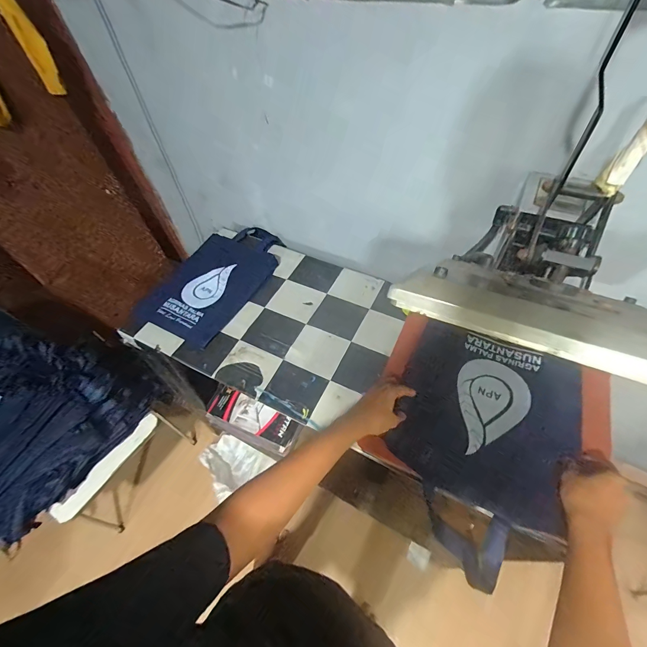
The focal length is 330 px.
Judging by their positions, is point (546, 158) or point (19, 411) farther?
point (19, 411)

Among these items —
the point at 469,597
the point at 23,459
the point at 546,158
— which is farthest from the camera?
the point at 469,597

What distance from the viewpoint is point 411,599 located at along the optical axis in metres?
1.22

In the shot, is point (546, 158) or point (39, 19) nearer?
point (546, 158)

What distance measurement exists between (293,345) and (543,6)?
0.82 m

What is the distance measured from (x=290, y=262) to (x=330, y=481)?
0.74m

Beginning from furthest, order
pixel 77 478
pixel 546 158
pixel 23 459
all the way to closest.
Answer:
pixel 77 478
pixel 23 459
pixel 546 158

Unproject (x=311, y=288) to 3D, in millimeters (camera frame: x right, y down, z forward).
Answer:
(-38, -107, 1020)

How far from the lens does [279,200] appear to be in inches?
48.62

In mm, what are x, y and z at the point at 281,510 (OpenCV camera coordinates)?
(-53, 235, 412)

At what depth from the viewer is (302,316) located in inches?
38.06

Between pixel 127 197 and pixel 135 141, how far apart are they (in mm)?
333

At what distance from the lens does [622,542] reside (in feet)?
4.28

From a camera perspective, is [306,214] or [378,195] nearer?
[378,195]

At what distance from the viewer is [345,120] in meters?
1.06

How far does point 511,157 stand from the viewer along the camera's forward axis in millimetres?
732

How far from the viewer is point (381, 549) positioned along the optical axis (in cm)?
128.1

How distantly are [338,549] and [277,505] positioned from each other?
3.613 feet

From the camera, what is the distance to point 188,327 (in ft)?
3.14

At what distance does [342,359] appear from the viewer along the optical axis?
862 mm

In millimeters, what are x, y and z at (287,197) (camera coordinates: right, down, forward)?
(-136, -470, 1230)

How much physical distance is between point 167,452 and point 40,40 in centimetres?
170.8

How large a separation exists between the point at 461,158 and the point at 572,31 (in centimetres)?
29.6
